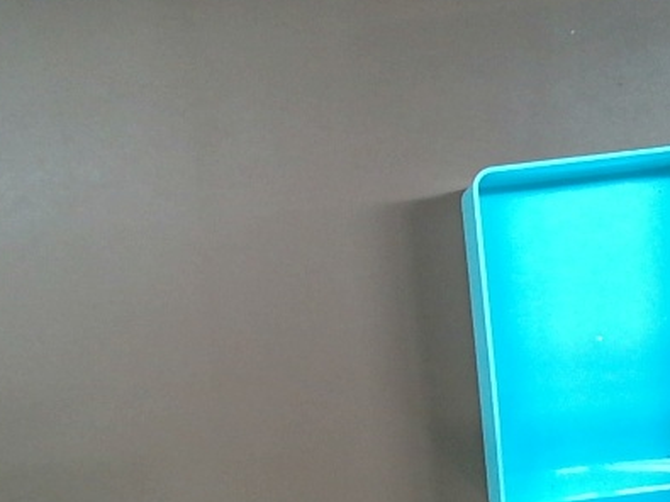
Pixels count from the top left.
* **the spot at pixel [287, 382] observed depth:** 600 millimeters.
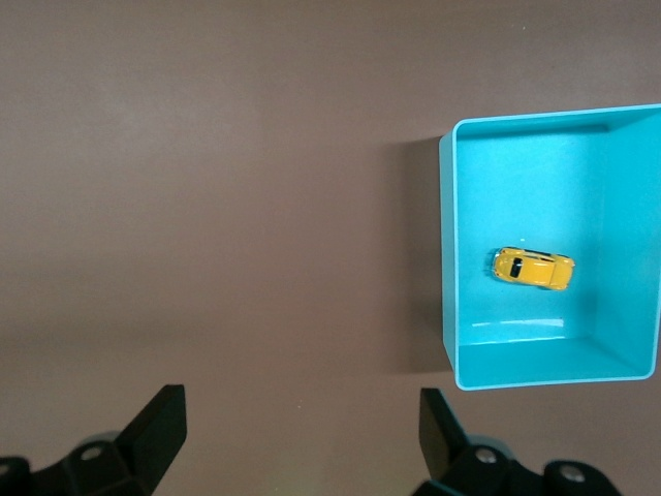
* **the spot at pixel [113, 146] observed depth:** 533 millimeters.
